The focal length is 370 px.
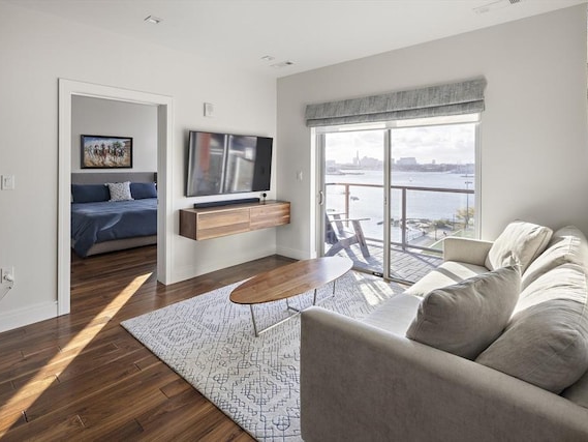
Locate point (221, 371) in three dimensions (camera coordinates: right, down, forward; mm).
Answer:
(-470, 974, 2390)

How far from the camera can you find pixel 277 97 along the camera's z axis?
205 inches

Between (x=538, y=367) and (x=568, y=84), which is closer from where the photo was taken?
(x=538, y=367)

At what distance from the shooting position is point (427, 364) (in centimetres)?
123

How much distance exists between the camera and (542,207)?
10.4ft

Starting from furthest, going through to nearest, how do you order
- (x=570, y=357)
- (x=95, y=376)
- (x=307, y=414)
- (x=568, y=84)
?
(x=568, y=84) → (x=95, y=376) → (x=307, y=414) → (x=570, y=357)

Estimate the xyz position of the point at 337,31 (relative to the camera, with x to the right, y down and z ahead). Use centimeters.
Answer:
(41, -179, 346)

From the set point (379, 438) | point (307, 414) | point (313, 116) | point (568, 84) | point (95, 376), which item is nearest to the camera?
point (379, 438)

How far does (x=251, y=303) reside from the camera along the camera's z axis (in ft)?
8.46

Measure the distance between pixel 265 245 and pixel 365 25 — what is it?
317 centimetres

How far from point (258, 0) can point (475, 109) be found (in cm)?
216

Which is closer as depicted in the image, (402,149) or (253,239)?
(402,149)

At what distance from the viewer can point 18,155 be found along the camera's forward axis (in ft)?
9.83

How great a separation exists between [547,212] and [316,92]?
2939 millimetres

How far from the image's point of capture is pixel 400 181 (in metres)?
4.16

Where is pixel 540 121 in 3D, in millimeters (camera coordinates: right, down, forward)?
(2128, -855, 3125)

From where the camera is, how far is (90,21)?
325cm

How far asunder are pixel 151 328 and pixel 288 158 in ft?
9.71

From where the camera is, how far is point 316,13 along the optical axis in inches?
121

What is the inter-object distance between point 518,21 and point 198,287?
4.01 metres

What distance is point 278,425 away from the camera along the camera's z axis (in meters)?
1.89

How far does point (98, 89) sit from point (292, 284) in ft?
8.38

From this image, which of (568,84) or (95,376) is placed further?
(568,84)
